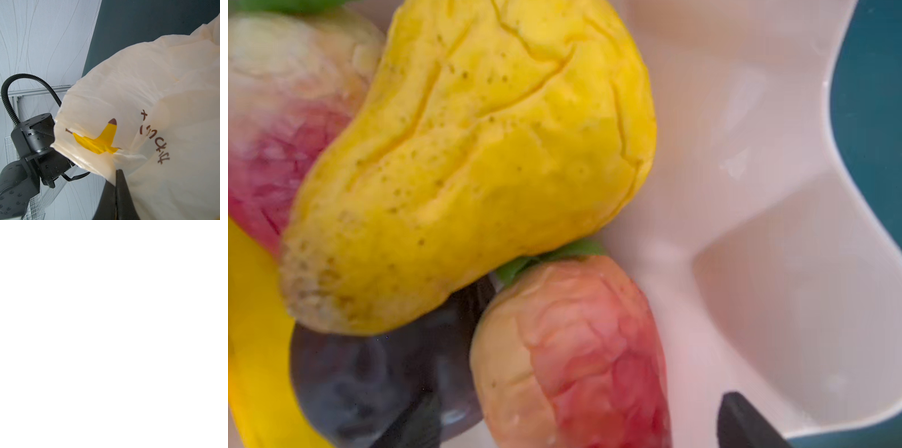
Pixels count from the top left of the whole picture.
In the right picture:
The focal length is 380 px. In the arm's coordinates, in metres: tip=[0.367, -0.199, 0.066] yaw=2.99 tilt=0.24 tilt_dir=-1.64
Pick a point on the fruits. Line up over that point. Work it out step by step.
Fruits: pixel (473, 140)
Going straight down, the gripper lands at: (576, 426)
Offset right in the picture ≈ -0.017 m
Offset up in the picture ≈ 0.066 m
Picture right, in the arm's axes = (cos(yaw), sin(yaw)) = (cos(2.99), sin(2.99)) = (-0.989, 0.151)
Picture up, in the arm's axes = (-sin(yaw), cos(yaw)) = (-0.151, -0.989)
Move = offset right × picture right + offset up × picture up = -0.017 × (-0.989, 0.151) + 0.066 × (-0.151, -0.989) = (0.007, -0.068) m
Goal = tip + move = (0.367, -0.199) + (0.007, -0.068) = (0.374, -0.267) m
Distance to move = √(0.007² + (-0.068)²) = 0.068 m
Already lined up (within 0.02 m)? 0.068 ≥ 0.02, so no
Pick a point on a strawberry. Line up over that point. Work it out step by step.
Strawberry: pixel (570, 346)
Going straight down, the gripper lands at: (576, 426)
Offset right in the picture ≈ -0.001 m
Offset up in the picture ≈ 0.025 m
Picture right, in the arm's axes = (cos(yaw), sin(yaw)) = (cos(2.99), sin(2.99)) = (-0.989, 0.151)
Picture up, in the arm's axes = (-sin(yaw), cos(yaw)) = (-0.151, -0.989)
Move = offset right × picture right + offset up × picture up = -0.001 × (-0.989, 0.151) + 0.025 × (-0.151, -0.989) = (-0.003, -0.025) m
Goal = tip + move = (0.367, -0.199) + (-0.003, -0.025) = (0.364, -0.224) m
Distance to move = √((-0.003)² + (-0.025)²) = 0.025 m
Already lined up (within 0.02 m)? 0.025 ≥ 0.02, so no
